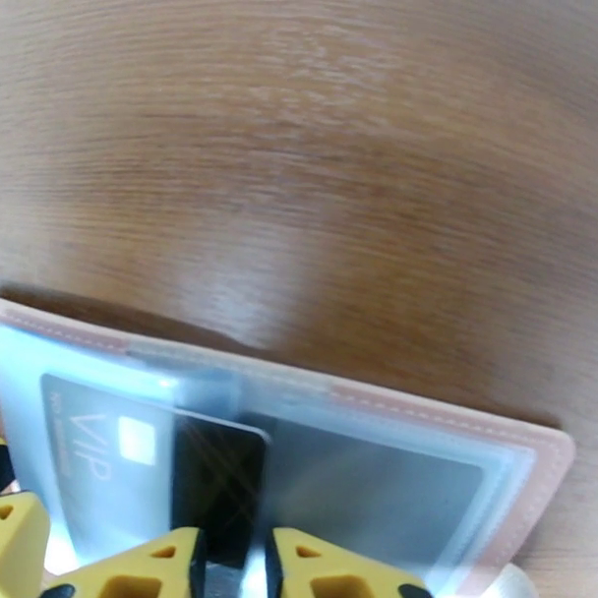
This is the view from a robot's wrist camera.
If the wrist turned the camera away from the dark grey credit card seen at (145,470), would it be turning left or right?
A) left B) right
B) right

Would the dark grey credit card seen at (145,470) survive a crop that discards the left half of the image?
A) yes B) no
B) no

